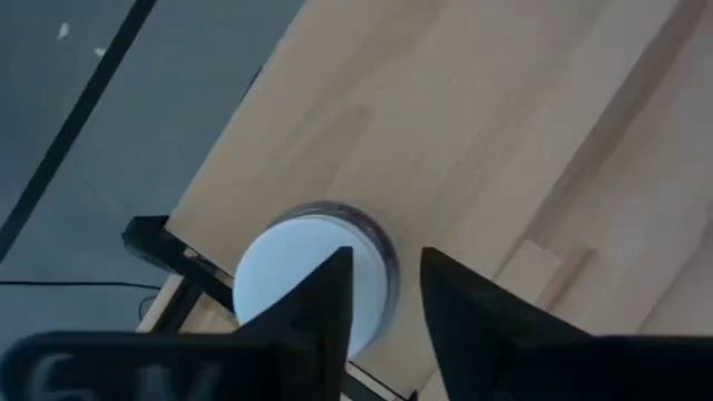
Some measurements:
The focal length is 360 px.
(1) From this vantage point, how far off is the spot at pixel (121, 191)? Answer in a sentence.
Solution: Relative to the camera, the spot at pixel (121, 191) sits at a depth of 1294 millimetres.
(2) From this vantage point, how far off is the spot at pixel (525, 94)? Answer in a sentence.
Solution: Relative to the camera, the spot at pixel (525, 94) sits at a depth of 216 millimetres.
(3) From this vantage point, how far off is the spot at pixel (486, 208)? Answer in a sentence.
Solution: Relative to the camera, the spot at pixel (486, 208) sits at a depth of 219 millimetres.
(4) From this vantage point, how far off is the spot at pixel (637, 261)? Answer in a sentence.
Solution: Relative to the camera, the spot at pixel (637, 261) sits at a depth of 345 millimetres.
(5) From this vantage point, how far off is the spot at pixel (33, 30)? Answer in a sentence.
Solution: Relative to the camera, the spot at pixel (33, 30) sits at a depth of 1328 millimetres.
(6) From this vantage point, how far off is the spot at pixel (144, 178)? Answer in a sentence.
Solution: Relative to the camera, the spot at pixel (144, 178) sits at a depth of 1286 millimetres.
